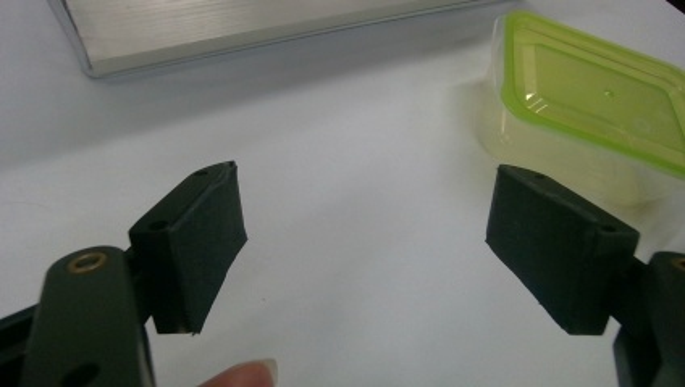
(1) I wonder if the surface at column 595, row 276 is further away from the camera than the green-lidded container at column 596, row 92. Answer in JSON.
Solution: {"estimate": false}
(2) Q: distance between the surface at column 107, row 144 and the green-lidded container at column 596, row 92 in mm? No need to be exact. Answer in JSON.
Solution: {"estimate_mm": 291}
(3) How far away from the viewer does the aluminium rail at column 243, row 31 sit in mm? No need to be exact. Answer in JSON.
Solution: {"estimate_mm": 226}
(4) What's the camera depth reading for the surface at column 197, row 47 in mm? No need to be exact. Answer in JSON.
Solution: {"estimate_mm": 215}
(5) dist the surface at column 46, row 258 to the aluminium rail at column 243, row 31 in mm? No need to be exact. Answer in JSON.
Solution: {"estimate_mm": 166}
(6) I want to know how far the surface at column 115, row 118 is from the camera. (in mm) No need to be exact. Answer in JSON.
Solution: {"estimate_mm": 192}
